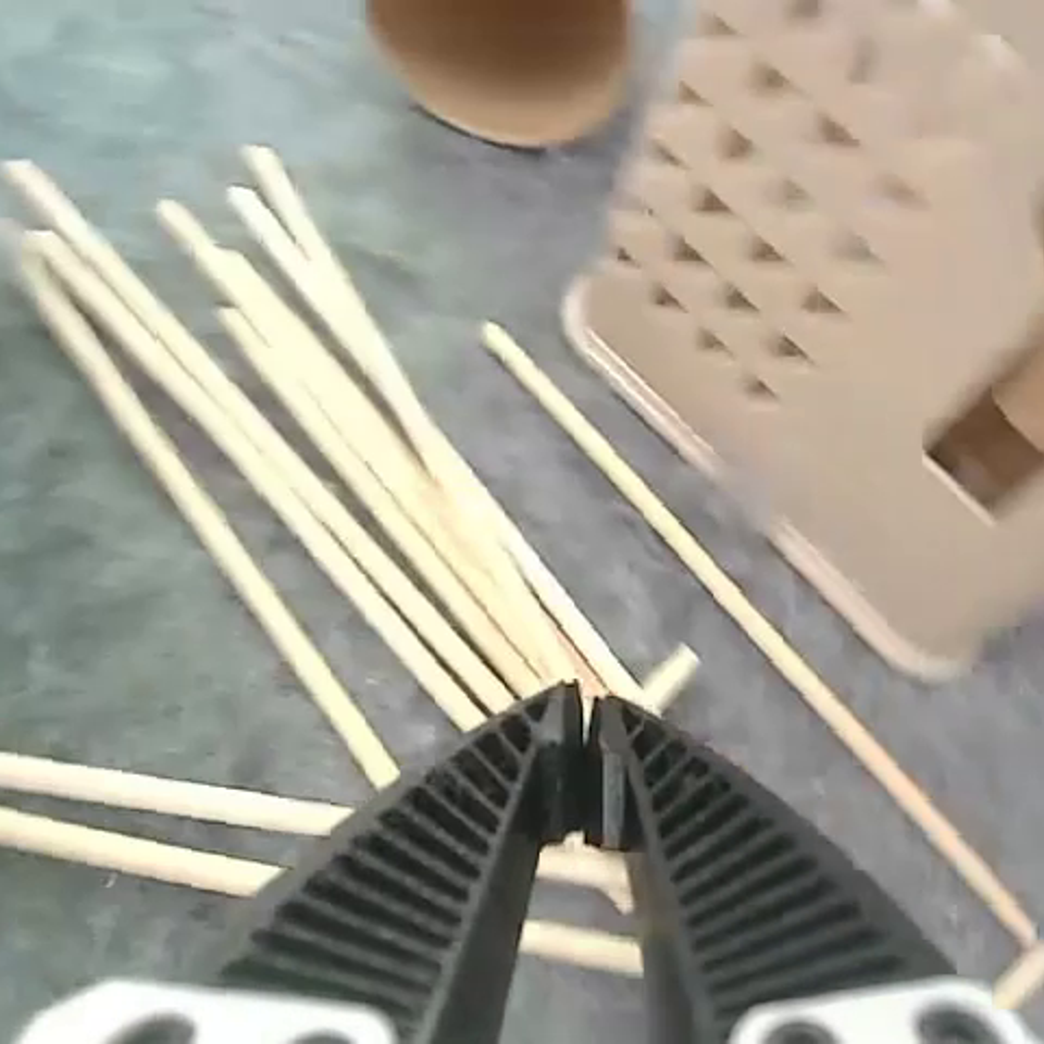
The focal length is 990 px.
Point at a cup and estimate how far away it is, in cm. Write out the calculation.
Position in the image: (503, 53)
Endpoints: (399, 75), (627, 75)
Apparent size = 627 - 399 = 228 px
Physical size ~ 6.8 cm
Depth = focal length * physical size / apparent size = 990 * 6.8 / 228 = 29.5 cm
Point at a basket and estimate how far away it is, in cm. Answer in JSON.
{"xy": [927, 327], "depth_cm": 19.6}
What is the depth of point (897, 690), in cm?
24.8
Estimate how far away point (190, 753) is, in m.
0.187
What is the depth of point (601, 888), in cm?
19.9
